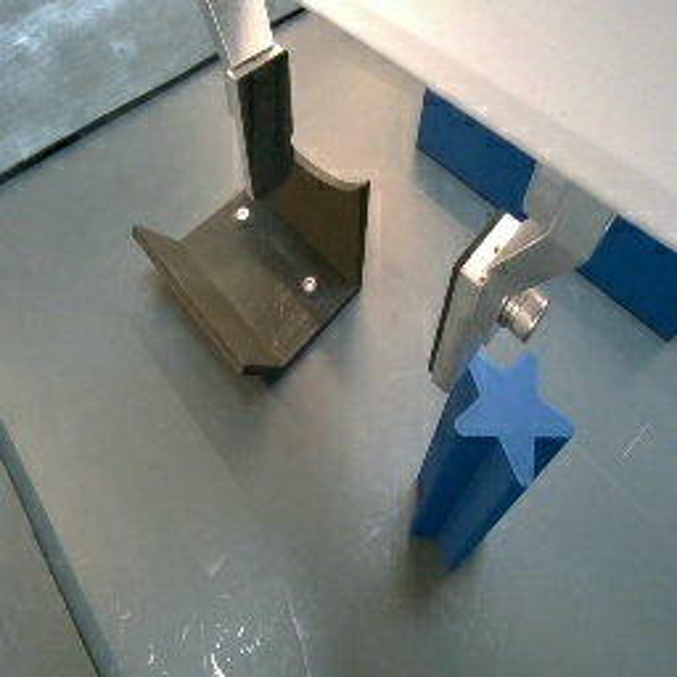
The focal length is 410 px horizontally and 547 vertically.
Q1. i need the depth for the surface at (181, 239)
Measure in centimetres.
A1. Roughly 31.3 cm

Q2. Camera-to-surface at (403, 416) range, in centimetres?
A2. Roughly 25.9 cm

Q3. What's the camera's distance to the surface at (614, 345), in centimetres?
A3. Roughly 28.4 cm

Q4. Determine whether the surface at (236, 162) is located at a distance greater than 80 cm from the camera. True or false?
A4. False

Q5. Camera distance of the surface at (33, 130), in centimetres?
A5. Roughly 35.7 cm

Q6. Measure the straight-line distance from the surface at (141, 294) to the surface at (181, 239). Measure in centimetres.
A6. Roughly 4.3 cm

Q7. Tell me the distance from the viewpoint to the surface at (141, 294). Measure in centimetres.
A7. Roughly 29.9 cm

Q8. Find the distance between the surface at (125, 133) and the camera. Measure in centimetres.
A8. Roughly 38.1 cm

